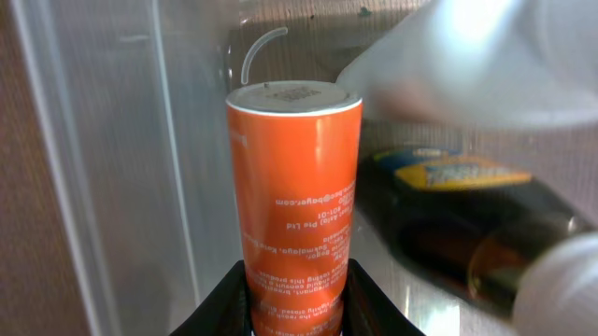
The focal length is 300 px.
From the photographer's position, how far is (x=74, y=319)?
0.171m

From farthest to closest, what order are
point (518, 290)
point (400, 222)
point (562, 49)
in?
point (562, 49) > point (400, 222) > point (518, 290)

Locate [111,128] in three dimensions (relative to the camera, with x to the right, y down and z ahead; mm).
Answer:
(-92, -20, 146)

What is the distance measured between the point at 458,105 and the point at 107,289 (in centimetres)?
20.9

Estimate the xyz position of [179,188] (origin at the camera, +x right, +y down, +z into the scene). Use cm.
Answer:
(-6.1, 1.0, 15.3)

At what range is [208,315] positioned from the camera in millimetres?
62

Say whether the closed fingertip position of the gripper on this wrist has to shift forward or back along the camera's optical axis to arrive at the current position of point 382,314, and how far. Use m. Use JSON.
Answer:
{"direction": "back", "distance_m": 0.034}

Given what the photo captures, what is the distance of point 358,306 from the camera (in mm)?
69

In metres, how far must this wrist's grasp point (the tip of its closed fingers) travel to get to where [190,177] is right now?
0.084

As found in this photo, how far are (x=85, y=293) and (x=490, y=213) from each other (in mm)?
199

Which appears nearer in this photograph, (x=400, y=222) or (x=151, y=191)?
(x=400, y=222)

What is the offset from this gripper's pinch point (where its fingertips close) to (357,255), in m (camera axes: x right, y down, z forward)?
(0.031, 0.013, 0.067)

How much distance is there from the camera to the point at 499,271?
0.066 metres

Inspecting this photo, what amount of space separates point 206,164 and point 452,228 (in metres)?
0.113

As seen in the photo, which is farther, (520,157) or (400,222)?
(520,157)

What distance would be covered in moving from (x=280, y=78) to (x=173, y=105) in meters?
0.053

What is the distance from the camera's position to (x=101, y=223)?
0.158 meters

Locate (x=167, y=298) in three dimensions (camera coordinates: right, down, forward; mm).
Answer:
(-74, 72, 168)

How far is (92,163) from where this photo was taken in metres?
0.150

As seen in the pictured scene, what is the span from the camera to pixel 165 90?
0.142 m

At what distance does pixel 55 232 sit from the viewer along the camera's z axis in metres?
0.159

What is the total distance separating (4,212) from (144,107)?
0.095 m

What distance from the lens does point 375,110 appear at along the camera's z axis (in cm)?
14.5

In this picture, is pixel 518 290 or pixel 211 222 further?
pixel 211 222

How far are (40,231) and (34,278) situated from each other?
29 mm

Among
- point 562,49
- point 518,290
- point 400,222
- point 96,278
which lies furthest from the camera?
point 96,278

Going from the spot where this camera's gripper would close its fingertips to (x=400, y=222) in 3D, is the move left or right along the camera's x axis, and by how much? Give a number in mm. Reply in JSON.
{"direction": "right", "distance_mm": 33}
